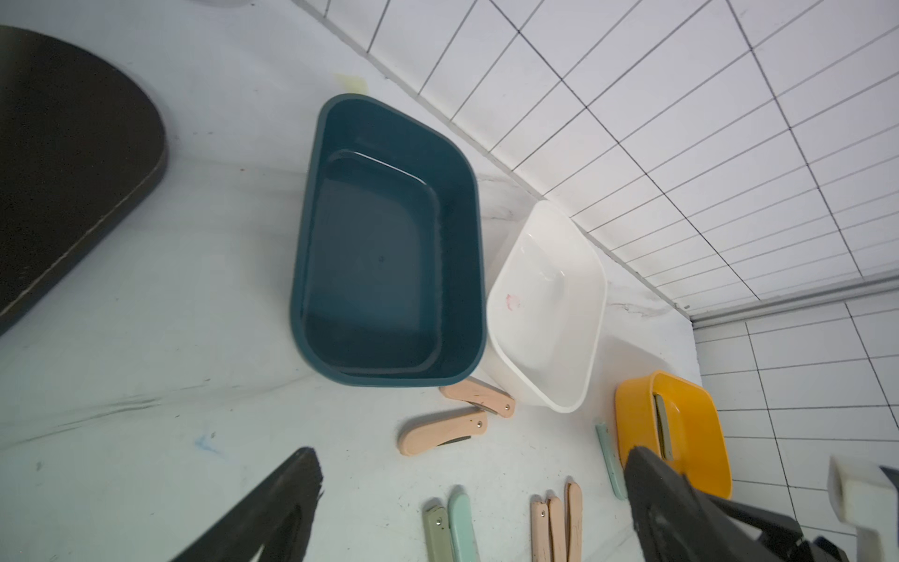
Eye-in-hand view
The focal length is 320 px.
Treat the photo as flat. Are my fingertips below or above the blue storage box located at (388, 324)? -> The fingertips appear below the blue storage box located at (388, 324) in the photo.
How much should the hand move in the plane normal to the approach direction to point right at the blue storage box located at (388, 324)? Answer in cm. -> To center the blue storage box located at (388, 324) on the tool axis, the gripper moves 7.4 centimeters to the left and 8.5 centimeters down.
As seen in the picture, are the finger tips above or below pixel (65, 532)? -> The finger tips appear above pixel (65, 532) in the picture.
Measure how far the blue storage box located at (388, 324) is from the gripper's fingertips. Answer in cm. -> The fingertips are 22.5 centimeters from the blue storage box located at (388, 324).
